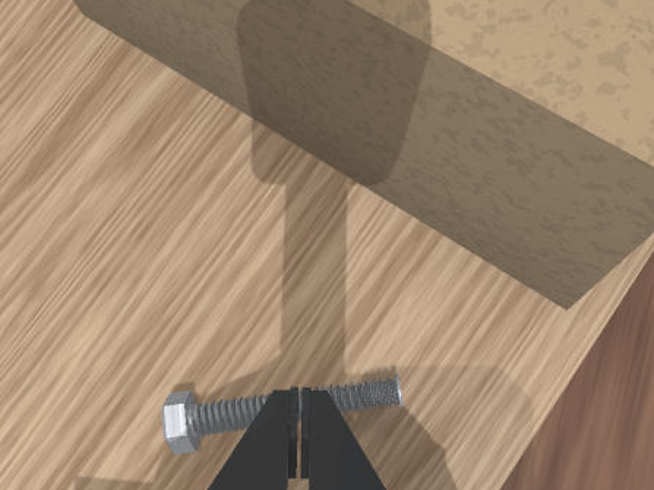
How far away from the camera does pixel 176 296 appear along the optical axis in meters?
0.19

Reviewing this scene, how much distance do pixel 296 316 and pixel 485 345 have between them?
46 mm

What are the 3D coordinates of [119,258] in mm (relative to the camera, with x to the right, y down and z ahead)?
(-54, 3, 191)

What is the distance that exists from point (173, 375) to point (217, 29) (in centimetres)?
8.3

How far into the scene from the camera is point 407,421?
0.17 m

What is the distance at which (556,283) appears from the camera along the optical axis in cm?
16.4

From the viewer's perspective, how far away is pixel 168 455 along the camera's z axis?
17.5cm

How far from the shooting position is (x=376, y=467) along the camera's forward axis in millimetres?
170

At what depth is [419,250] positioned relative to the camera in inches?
7.26

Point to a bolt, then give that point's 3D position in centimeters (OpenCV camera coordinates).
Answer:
(240, 413), at (-2.0, 3.9, 16.8)

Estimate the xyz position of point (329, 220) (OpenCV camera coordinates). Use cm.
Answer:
(0.1, -0.6, 18.9)

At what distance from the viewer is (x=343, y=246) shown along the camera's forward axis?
18.6 centimetres

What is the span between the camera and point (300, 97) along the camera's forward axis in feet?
0.53

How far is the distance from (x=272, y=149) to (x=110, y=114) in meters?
0.05

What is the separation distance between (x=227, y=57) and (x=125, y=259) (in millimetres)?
59
